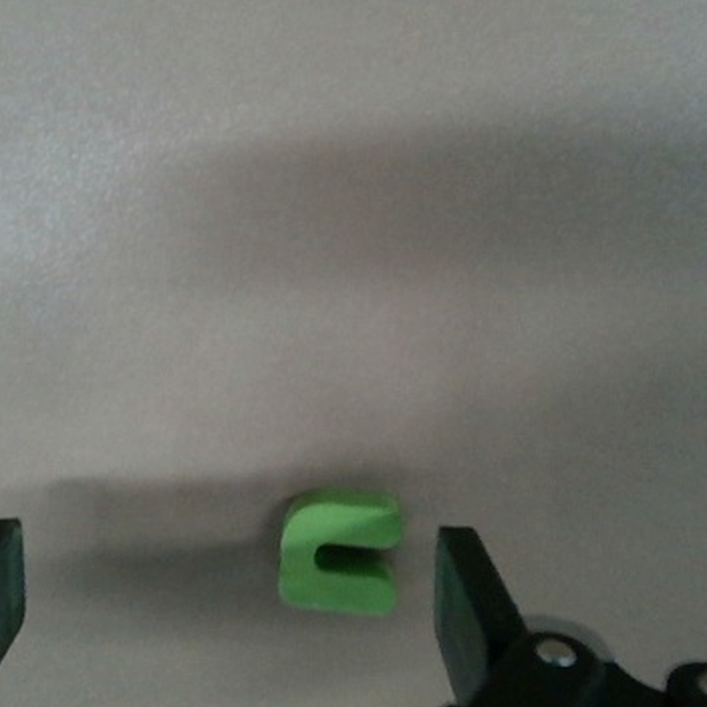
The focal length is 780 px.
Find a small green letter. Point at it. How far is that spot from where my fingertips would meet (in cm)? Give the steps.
Where the fingertips would meet: pixel (229, 569), depth ~ 16.4 cm
Small green letter: pixel (341, 554), depth ~ 16.5 cm
Ahead = object depth - fingertip depth = 16.5 - 16.4 = 0.1 cm
Right of the fingertips ~ 2.4 cm
Down from the fingertips ~ -0.3 cm
Distance = sqrt(ahead**2 + right**2 + down**2) = sqrt(0.1**2 + 2.4**2 + (-0.3)**2) = 2.4 cm
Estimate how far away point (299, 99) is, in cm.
15.8
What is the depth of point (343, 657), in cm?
17.0
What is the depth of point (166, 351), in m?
0.164
